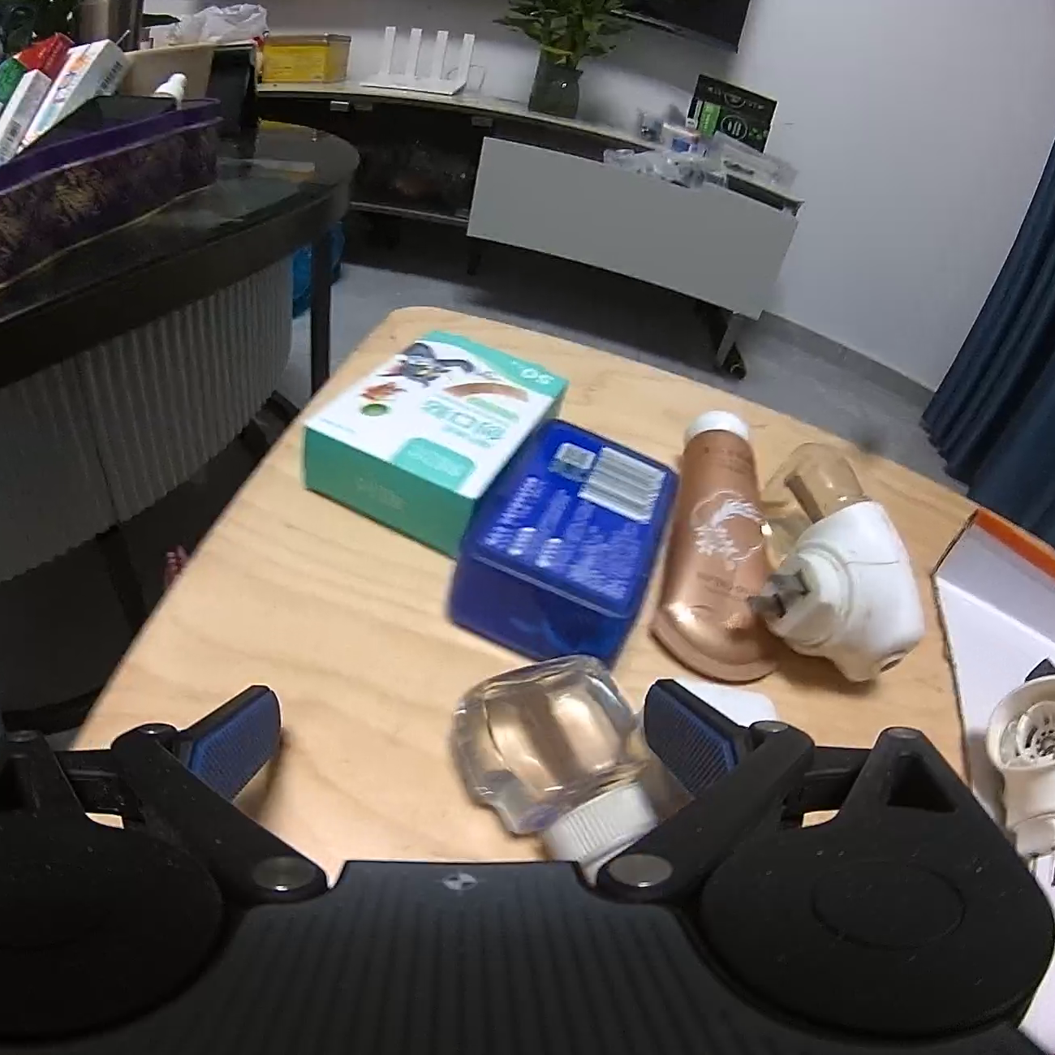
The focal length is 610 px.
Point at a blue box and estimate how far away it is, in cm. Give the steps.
Pixel: (565, 539)
Edges: (474, 510), (649, 582)
Size in pixels = sqrt((649 - 474)^2 + (582 - 510)^2) = 189 px
True size: about 5.8 cm
Distance = focal length * true size / size in pixels = 610 * 5.8 / 189 = 18.7 cm
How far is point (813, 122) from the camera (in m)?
1.029
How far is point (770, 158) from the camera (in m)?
1.045
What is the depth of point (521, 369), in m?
0.252
